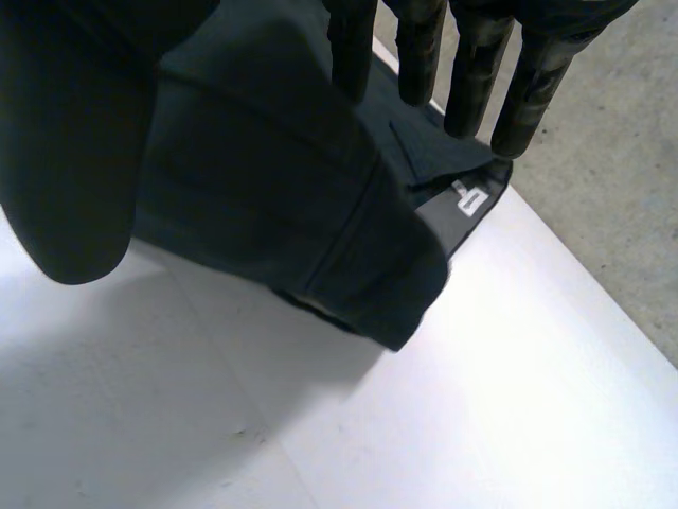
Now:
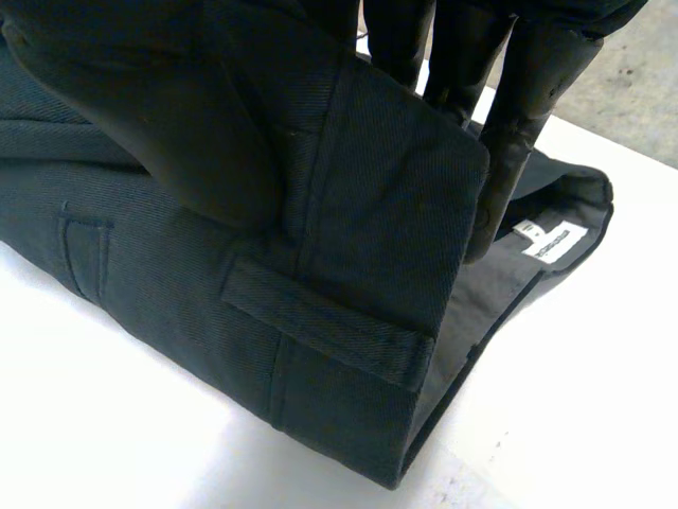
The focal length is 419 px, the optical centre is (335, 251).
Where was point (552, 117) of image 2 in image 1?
hidden
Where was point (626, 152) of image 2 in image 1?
[518, 198]
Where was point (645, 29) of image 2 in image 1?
[567, 99]
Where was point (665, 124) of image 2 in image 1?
[555, 187]
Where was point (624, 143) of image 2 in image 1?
[520, 192]
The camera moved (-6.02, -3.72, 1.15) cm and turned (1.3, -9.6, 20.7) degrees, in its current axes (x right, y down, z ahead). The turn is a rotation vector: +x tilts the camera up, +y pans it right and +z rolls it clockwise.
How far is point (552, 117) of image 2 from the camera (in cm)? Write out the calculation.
Match in image 1: hidden, so can't triangulate
Depth by eye: about 56.0 cm
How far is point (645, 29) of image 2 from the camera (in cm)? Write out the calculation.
Match in image 1: (567, 99)
Lens distortion: small
Without the rotation = (567, 99) rotated by (-1.3, 9.6, -20.7) degrees = (587, 3)
Shift in x = 587 - 645 = -58 px
Pixels from centre = 587 - 335 = 252 px
Depth = (focal length * move right - pixels from centre * move ahead) / shift = (419 * (-6.02) - 252 * 1.15) / (-58) = (-2522.38 - 289.8) / (-58) = -2812.18 / (-58) = 48.5 cm
